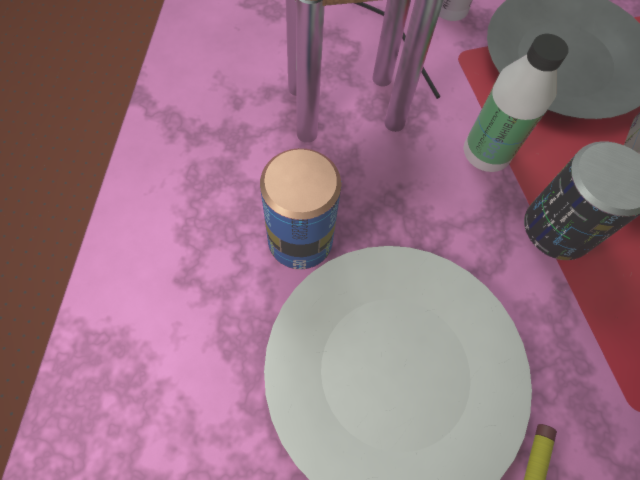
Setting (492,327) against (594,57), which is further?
(594,57)

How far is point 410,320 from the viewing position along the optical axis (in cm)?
48.7

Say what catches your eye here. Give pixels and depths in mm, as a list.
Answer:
- bottle [516, 104]: 462 mm
- plate [397, 371]: 467 mm

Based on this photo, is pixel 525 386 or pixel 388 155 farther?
pixel 388 155

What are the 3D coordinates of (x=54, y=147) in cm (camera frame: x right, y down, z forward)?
(-66.3, -23.1, 126.9)

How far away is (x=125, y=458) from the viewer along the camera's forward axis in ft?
1.420

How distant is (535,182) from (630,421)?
25.1cm

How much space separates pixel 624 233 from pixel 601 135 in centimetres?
12.4

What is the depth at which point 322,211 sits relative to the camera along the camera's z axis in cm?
40.1

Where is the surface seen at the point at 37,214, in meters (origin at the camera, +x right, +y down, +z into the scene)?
(-0.664, -0.060, 1.194)

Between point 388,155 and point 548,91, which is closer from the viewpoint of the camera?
point 548,91

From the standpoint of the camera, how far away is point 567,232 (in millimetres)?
472

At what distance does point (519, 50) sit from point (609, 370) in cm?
38.8

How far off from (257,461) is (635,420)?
34.2 cm

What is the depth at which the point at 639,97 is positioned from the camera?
58.6 cm

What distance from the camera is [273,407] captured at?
1.438 feet

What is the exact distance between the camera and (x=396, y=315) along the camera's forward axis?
0.488 meters

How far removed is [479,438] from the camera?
1.444ft
